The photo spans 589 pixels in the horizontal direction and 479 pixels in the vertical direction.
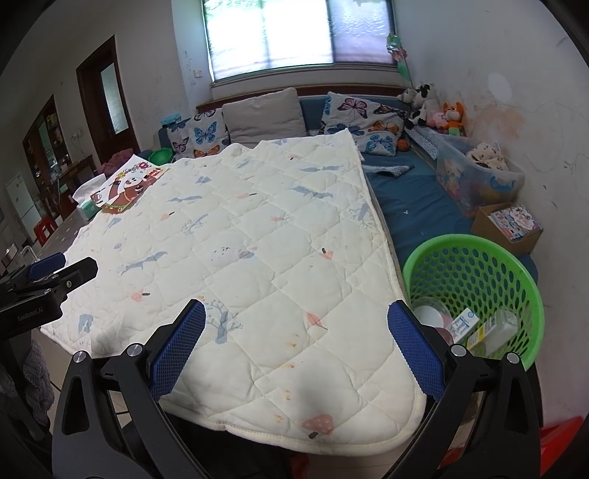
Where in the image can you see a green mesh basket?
(475, 258)

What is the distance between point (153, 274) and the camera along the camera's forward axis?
0.294m

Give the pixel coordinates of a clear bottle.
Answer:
[496, 331]

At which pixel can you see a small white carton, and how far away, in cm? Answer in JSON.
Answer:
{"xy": [461, 324], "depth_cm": 33.2}

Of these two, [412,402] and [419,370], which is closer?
[419,370]

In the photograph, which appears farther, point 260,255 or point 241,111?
point 241,111

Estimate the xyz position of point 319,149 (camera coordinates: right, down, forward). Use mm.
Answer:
(62, -234, 573)

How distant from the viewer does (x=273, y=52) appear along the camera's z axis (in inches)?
71.79

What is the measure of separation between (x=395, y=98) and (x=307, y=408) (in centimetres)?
189.3

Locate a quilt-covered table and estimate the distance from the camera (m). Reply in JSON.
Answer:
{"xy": [257, 240], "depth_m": 0.328}

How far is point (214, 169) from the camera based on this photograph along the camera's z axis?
1.887 ft

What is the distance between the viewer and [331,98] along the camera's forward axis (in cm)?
140.6

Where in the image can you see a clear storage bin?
[475, 172]

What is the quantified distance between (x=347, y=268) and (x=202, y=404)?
22.0 centimetres

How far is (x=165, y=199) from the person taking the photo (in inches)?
19.23

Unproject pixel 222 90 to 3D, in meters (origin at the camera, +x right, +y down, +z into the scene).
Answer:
(-0.822, -1.635, 2.043)

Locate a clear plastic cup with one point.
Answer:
[430, 316]

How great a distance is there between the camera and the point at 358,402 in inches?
5.94

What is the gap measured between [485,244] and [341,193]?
291 mm

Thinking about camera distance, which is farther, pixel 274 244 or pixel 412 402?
pixel 274 244

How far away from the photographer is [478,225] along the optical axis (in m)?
0.647

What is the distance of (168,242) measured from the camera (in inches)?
13.80

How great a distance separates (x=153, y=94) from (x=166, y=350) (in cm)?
246.3
